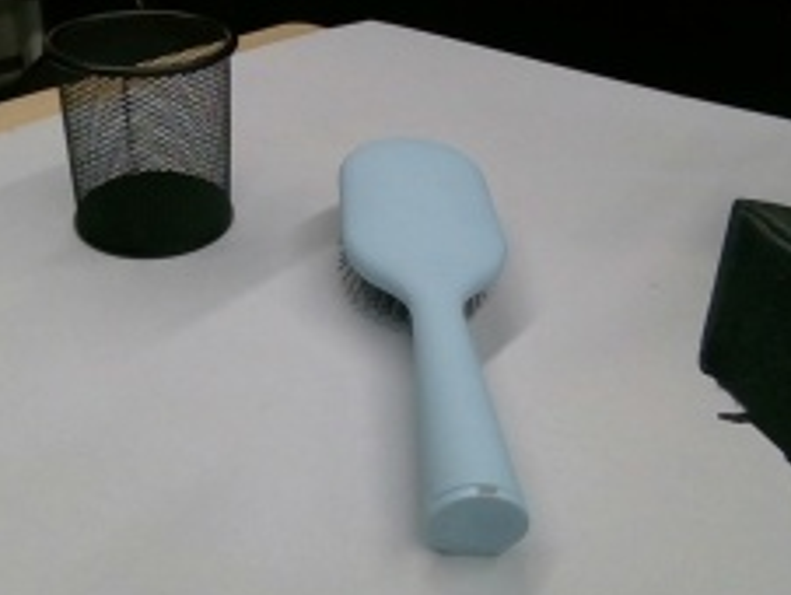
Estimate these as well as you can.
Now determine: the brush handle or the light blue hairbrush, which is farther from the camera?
The light blue hairbrush.
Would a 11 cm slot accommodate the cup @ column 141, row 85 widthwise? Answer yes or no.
Yes.
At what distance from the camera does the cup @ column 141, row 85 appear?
Roughly 32.3 cm.
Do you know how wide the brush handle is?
Roughly 2.5 cm.
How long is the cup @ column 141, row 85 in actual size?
Roughly 12.4 cm.
